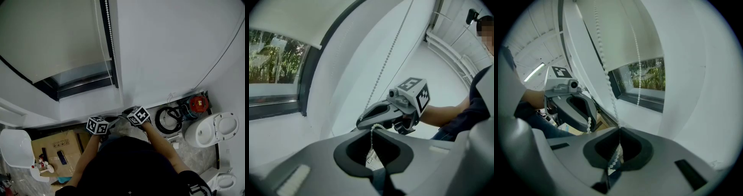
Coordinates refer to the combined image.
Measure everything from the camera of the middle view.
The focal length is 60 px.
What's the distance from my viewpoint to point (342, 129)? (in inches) 24.6 in
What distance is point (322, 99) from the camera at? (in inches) 10.2 in
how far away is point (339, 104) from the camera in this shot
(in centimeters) 30.0 cm
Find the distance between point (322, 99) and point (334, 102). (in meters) 0.068 m
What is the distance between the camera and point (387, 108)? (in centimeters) 15.6 cm
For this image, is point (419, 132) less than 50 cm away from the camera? nope
